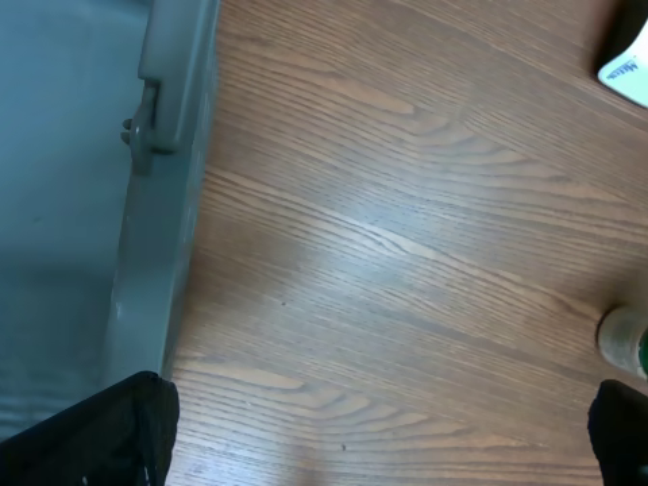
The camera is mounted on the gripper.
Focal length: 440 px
Question: Before grasping the grey bin at 73,203, should you move the gripper right? (Y/N)
Answer: N

Question: Tool tip moves 160 mm along its heading. Still short of the grey bin at 73,203 afterwards? (Y/N)
Answer: Y

